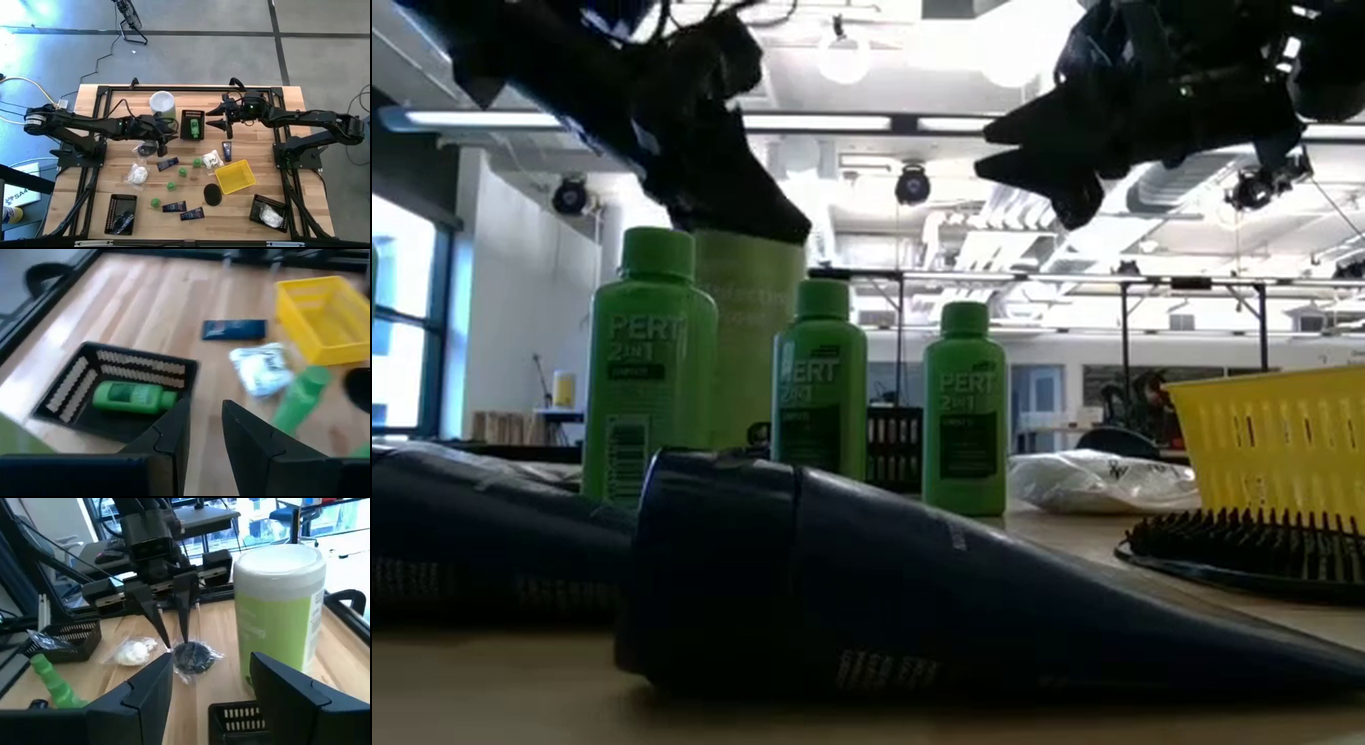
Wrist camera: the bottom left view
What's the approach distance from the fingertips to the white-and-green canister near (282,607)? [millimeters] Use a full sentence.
Depth-wise, along the approach, the white-and-green canister near (282,607) lies in front of the fingers by 133 mm.
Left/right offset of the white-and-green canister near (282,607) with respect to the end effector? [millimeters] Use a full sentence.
The sideways correction needed to align the end effector with the white-and-green canister near (282,607) is 84 mm to the right.
